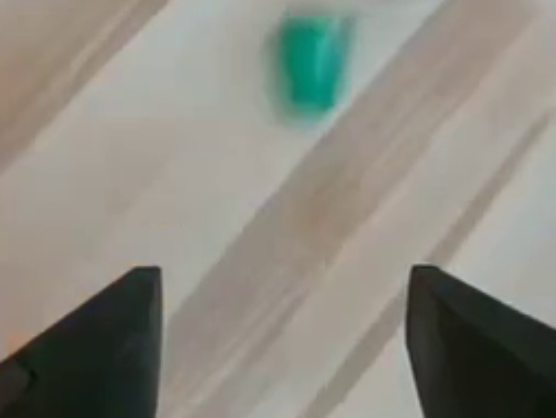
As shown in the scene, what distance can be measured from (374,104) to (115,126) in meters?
0.117

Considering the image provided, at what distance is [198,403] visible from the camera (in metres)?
0.301

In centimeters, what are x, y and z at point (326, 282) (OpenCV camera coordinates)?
(2.1, 3.2, 32.0)

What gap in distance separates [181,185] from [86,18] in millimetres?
71

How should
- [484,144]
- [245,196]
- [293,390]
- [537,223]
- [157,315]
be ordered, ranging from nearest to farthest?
[157,315], [245,196], [293,390], [484,144], [537,223]

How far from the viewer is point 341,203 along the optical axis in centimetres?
31.3

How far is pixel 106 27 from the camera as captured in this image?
9.33 inches

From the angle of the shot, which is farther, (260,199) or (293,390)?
(293,390)

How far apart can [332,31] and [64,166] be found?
11.1cm

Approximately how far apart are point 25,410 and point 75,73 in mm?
190

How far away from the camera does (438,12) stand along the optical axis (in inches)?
12.37

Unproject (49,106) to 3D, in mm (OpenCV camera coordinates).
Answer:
(-77, -35, 234)

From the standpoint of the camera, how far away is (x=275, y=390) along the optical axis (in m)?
0.321

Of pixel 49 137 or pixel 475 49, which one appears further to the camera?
pixel 475 49

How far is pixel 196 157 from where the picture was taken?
269 mm

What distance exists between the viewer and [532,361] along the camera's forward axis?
0.252 ft

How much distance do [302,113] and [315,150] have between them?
0.061 feet

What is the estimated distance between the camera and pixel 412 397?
37.1 centimetres

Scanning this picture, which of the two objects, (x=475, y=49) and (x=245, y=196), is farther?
(x=475, y=49)

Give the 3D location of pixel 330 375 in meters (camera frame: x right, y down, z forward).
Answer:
(0.024, 0.076, 0.337)

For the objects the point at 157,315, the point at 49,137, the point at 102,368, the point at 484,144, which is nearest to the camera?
the point at 102,368

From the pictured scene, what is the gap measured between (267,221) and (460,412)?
0.206 meters

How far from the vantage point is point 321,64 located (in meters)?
0.268
